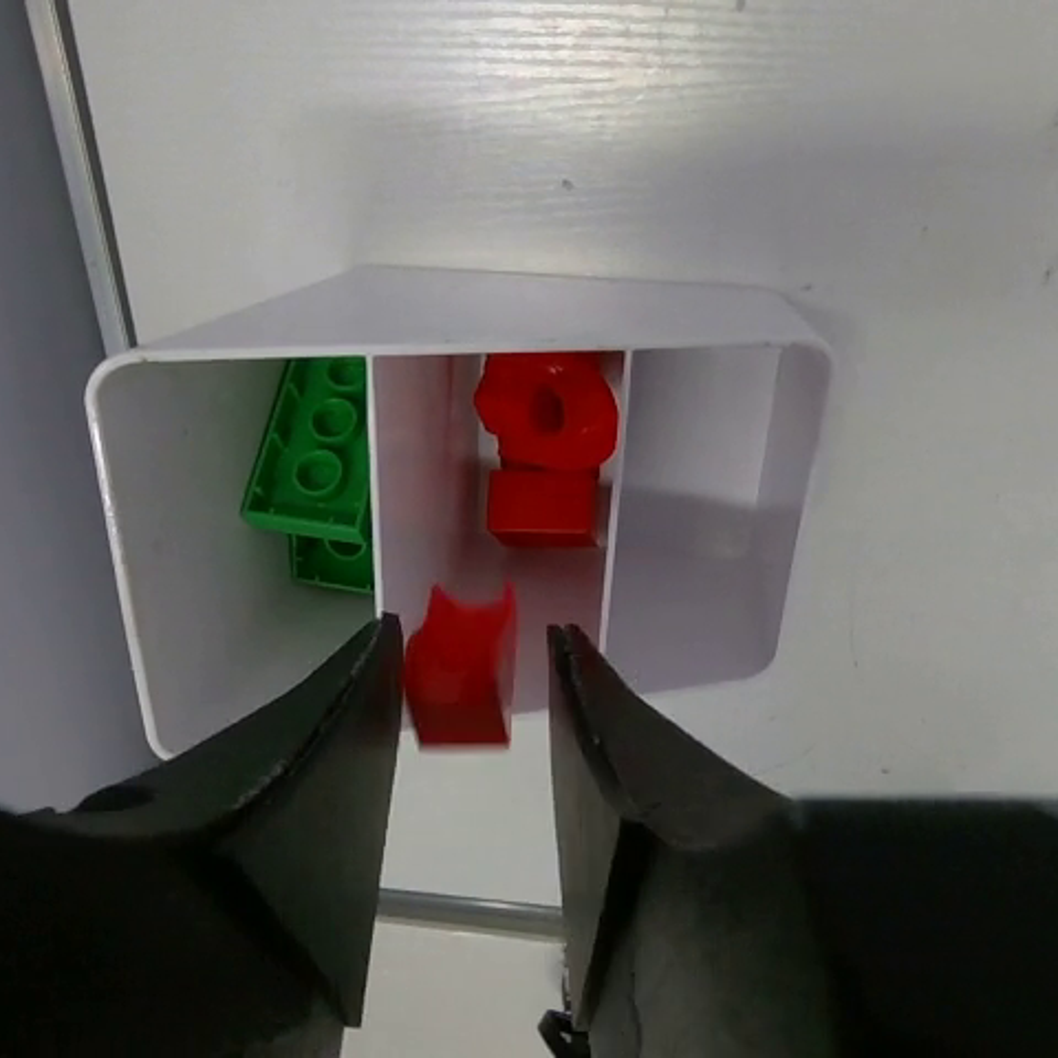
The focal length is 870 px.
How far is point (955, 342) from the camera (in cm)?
25.7
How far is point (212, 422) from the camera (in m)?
0.203
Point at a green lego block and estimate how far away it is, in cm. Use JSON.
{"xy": [307, 486], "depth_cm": 23.0}
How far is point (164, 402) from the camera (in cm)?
18.1
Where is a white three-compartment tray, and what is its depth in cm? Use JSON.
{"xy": [719, 373], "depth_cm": 27.1}
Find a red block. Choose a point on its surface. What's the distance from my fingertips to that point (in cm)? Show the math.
Where the fingertips would meet: at (473, 637), depth ≈ 14.9 cm
Red block: at (538, 508), depth ≈ 25.3 cm
Forward = object depth − fingertip depth = 25.3 − 14.9 = 10.4 cm
Right of the fingertips ≈ 1.5 cm
Down from the fingertips ≈ -2.5 cm
Total distance = √(forward² + right² + down²) = √(10.4² + 1.5² + (-2.5)²) = 10.8 cm
